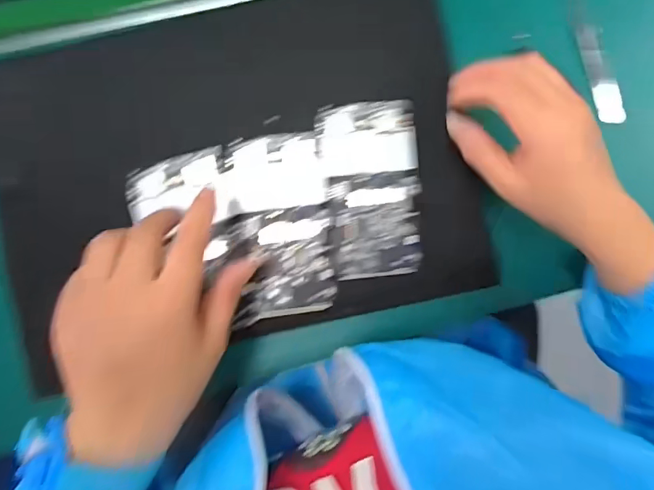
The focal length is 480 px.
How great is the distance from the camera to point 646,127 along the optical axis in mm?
375

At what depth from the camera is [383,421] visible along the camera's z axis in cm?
23.2

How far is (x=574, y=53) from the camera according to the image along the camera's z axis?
0.369m

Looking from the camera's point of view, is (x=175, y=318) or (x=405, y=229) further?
(x=405, y=229)

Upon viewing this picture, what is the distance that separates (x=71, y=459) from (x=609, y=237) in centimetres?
33.3

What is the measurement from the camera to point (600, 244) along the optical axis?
0.295 metres

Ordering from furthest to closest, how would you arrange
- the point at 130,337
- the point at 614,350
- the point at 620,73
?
the point at 620,73 > the point at 614,350 > the point at 130,337

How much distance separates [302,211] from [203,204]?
78mm

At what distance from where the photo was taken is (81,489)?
0.283 meters

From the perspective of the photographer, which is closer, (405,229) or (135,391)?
(135,391)

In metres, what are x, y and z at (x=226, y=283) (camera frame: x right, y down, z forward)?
(-0.061, 0.022, 0.311)

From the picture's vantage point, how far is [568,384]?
1.909ft

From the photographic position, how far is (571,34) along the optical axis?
0.369 metres

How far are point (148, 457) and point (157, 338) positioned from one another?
0.066m

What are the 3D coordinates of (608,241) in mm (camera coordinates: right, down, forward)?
(182, -3, 294)

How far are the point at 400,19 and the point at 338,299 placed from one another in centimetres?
24.3

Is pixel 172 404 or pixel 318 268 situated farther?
pixel 318 268

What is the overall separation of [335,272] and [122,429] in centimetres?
15.9

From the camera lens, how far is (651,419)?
1.136 feet

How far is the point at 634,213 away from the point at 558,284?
0.103 m

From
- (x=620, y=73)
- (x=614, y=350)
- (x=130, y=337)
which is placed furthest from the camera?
(x=620, y=73)

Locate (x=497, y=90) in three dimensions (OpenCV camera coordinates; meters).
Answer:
(0.104, -0.094, 0.273)

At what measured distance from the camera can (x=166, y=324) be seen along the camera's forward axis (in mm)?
286
